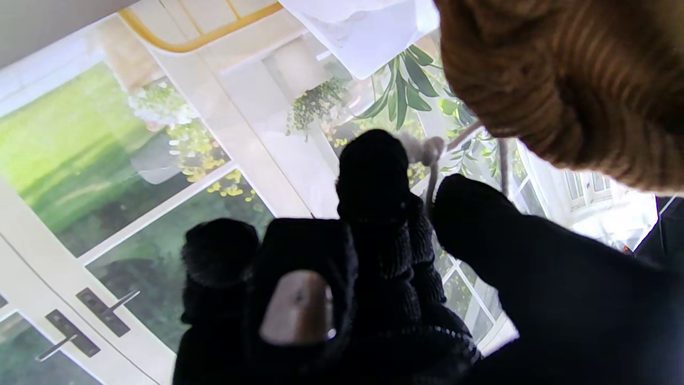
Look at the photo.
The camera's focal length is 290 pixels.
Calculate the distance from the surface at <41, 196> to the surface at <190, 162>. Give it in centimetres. 16.0 cm
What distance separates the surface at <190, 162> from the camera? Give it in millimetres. 375 mm
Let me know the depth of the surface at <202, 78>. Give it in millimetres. 369 mm
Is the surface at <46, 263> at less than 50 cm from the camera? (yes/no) Yes
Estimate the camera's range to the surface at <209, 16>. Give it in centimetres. 36.3 cm
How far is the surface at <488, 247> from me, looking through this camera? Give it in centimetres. 7.5 cm
